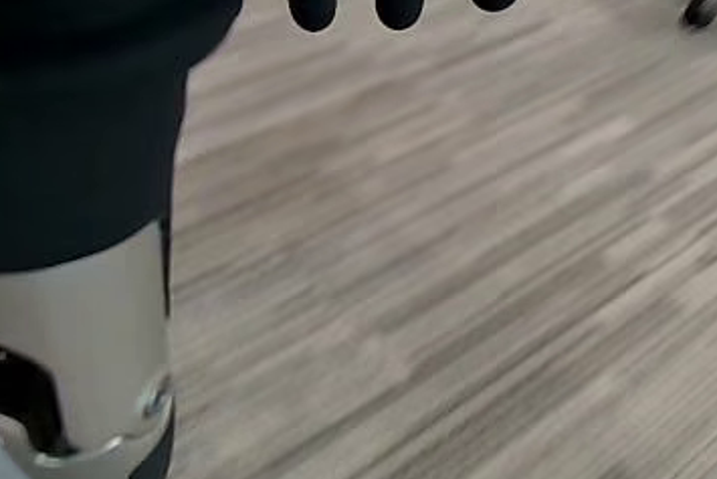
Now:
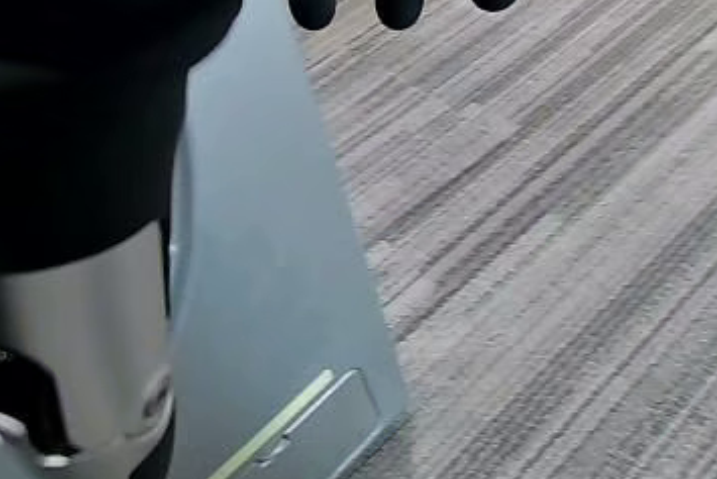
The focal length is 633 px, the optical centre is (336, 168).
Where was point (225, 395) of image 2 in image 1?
out of view
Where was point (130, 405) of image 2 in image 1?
on the gripper
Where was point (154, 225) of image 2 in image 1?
on the gripper
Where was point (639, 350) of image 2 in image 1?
out of view
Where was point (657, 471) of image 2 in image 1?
out of view
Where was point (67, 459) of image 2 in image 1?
on the gripper
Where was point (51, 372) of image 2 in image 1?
on the gripper
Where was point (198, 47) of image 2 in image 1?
on the gripper
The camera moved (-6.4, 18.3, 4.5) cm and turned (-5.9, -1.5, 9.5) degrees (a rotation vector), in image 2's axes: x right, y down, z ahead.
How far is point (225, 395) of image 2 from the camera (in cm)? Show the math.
Match in image 1: out of view, so can't triangulate
Depth: about 32.8 cm
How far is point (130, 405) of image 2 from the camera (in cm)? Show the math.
Match in image 1: it moves with the camera, so can't triangulate
Depth: about 8.7 cm
